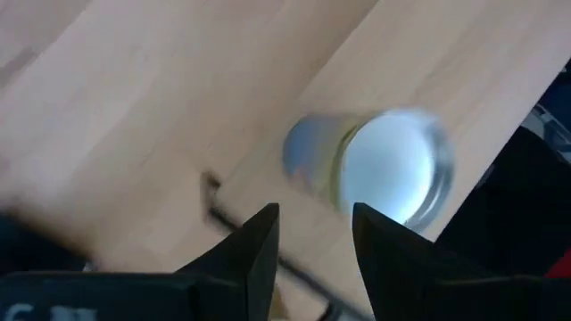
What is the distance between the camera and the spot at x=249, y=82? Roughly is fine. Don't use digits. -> Thirty-six centimetres
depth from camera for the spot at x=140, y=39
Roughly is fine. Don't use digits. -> Thirty-two centimetres
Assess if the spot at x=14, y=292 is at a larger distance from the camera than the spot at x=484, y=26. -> No
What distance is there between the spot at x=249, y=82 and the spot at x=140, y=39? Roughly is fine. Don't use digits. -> Thirteen centimetres
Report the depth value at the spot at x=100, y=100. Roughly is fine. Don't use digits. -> Thirty-one centimetres
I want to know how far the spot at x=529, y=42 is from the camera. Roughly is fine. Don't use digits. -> Thirty-one centimetres
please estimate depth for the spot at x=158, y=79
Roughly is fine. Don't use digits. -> Thirty-three centimetres
